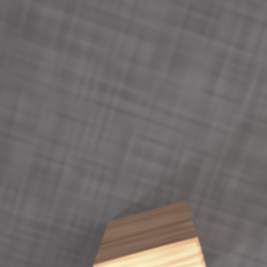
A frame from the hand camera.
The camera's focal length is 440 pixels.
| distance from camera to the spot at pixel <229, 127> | 21.5cm |
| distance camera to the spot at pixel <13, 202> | 22.3cm |
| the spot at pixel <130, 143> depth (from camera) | 21.8cm |
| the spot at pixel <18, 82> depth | 21.8cm |
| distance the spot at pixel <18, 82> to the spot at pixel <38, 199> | 5.6cm |
